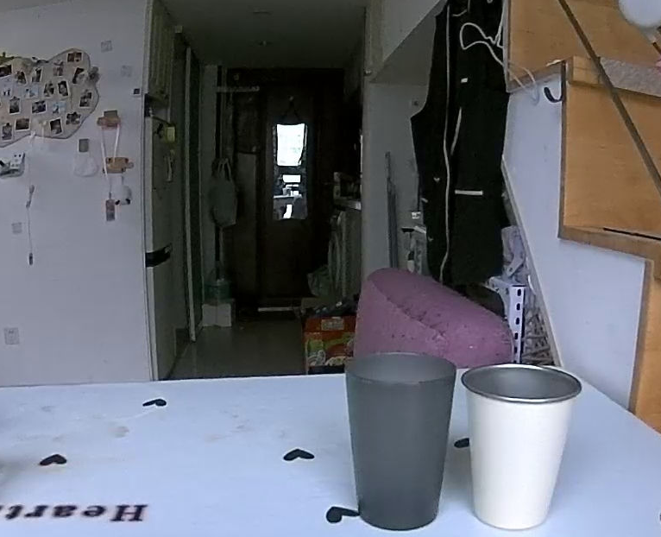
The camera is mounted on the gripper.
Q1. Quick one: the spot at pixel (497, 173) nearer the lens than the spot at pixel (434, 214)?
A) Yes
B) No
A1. A) Yes

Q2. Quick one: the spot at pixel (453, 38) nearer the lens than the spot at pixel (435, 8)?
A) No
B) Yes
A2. B) Yes

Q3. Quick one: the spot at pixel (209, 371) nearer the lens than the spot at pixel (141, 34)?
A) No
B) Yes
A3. A) No

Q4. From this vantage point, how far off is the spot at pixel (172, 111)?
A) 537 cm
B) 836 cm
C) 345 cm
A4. C) 345 cm

